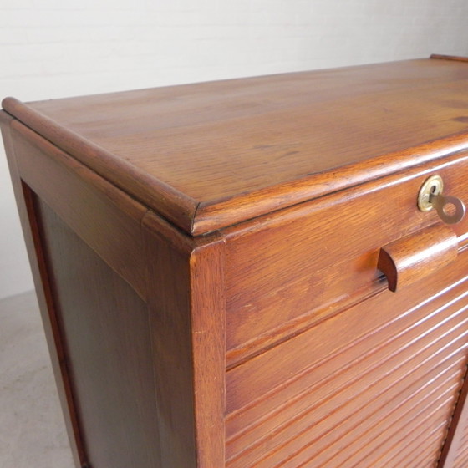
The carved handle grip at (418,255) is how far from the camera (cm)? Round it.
71 centimetres
